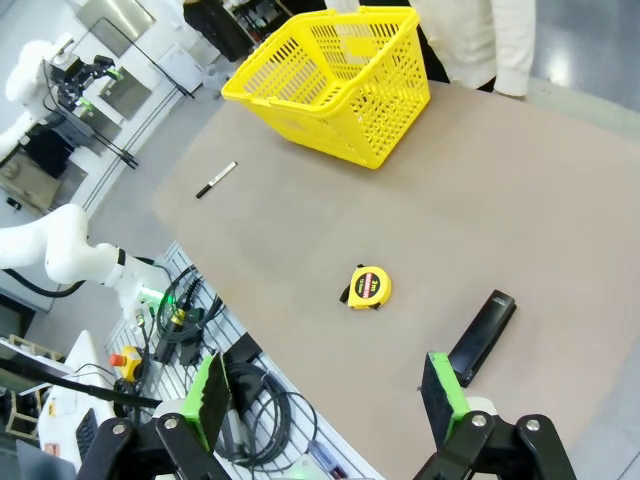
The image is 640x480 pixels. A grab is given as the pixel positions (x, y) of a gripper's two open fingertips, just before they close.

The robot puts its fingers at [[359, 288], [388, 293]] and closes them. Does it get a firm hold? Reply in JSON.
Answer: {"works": false, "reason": "too_narrow"}

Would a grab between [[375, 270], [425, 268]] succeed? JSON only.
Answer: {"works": false, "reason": "finger_hits_object"}

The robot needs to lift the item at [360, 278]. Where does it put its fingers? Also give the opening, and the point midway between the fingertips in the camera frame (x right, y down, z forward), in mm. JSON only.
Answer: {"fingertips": [[347, 288], [402, 284]], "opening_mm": 86, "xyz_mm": [78, 56, 516]}

